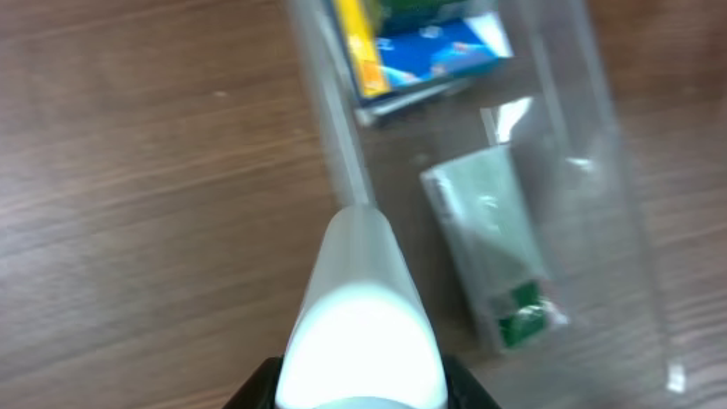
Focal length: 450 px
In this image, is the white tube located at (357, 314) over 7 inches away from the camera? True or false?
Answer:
false
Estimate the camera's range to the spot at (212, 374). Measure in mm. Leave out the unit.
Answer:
265
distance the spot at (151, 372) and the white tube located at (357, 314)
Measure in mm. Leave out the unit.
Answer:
228
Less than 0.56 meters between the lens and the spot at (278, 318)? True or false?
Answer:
true
